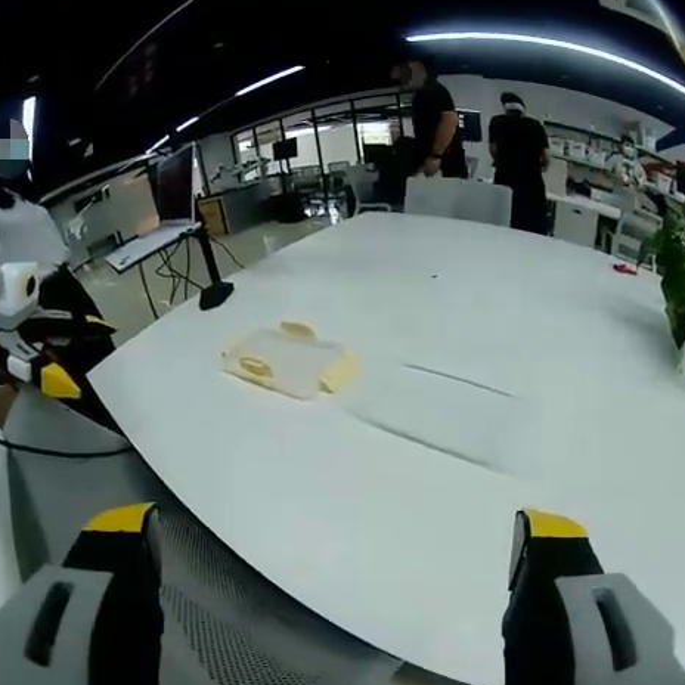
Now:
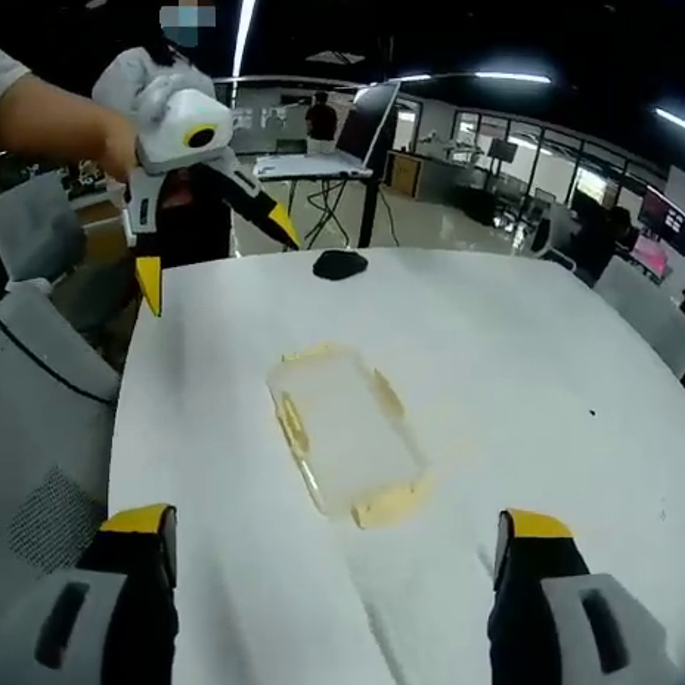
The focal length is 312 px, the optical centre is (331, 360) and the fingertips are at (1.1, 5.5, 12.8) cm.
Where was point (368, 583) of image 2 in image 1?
[368, 416]
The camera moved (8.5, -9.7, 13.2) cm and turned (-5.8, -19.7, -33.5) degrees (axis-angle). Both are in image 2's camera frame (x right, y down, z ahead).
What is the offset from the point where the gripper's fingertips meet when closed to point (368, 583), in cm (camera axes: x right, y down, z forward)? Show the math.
Match in image 1: (368, 416)
Lens distortion: too large to triangulate
Depth ≈ 18.5 cm
Right of the camera ≈ 2.7 cm
Down from the camera ≈ 16.3 cm
Offset = (right, down, depth) − fingertips = (2.7, 16.3, 18.5) − (1.1, 5.5, 12.8) = (1.6, 10.8, 5.7) cm
If I closed now, would that point be between the fingertips? no
